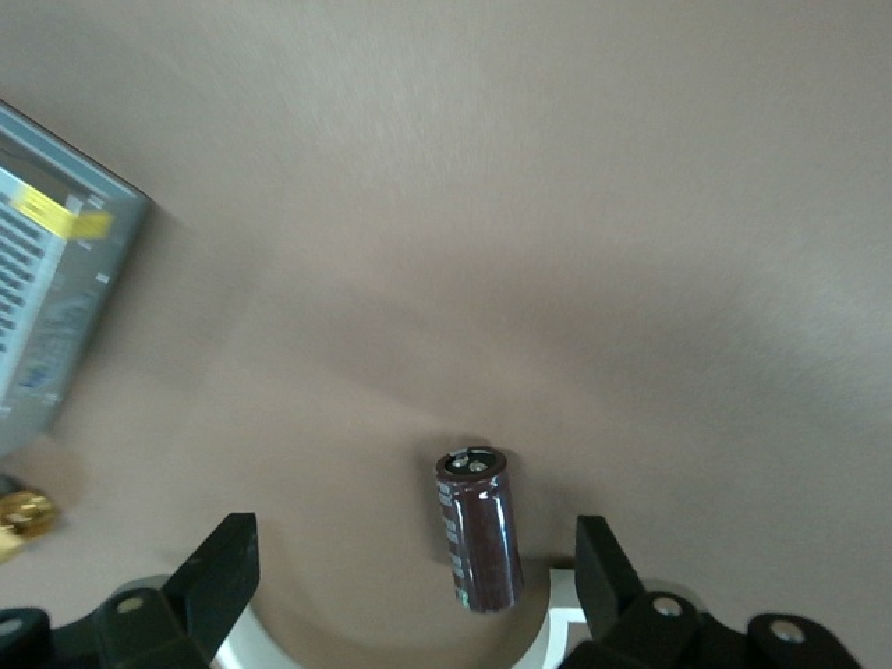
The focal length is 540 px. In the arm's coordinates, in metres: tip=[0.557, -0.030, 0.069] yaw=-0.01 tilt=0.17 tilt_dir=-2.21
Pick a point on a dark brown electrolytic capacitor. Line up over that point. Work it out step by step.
Dark brown electrolytic capacitor: at (480, 527)
Spot straight below the gripper: (439, 458)
Gap right in the image ~ 0.016 m
Gap up in the image ~ -0.022 m
Image right, in the arm's axes = (cos(yaw), sin(yaw)) = (cos(-0.01), sin(-0.01)) = (1.000, -0.010)
Image up, in the arm's axes = (-sin(yaw), cos(yaw)) = (0.010, 1.000)
Move = gap right * image right + gap up * image up = 0.016 * (1.000, -0.010) + (-0.022) * (0.010, 1.000) = (0.016, -0.022) m
Target = tip + move = (0.557, -0.030) + (0.016, -0.022) = (0.573, -0.052) m
Length of the move = sqrt(0.016**2 + (-0.022)**2) = 0.027 m
Already lined up (within 0.02 m)? 0.027 >= 0.02, so no
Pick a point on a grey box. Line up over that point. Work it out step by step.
Grey box: at (49, 300)
Spot straight below the gripper: (439, 458)
Gap right in the image ~ -0.144 m
Gap up in the image ~ 0.071 m
Image right, in the arm's axes = (cos(yaw), sin(yaw)) = (cos(-0.01), sin(-0.01)) = (1.000, -0.010)
Image up, in the arm's axes = (-sin(yaw), cos(yaw)) = (0.010, 1.000)
Move = gap right * image right + gap up * image up = -0.144 * (1.000, -0.010) + 0.071 * (0.010, 1.000) = (-0.143, 0.072) m
Target = tip + move = (0.557, -0.030) + (-0.143, 0.072) = (0.414, 0.042) m
Length of the move = sqrt((-0.143)**2 + 0.072**2) = 0.160 m
Already lined up (within 0.02 m)? 0.160 >= 0.02, so no
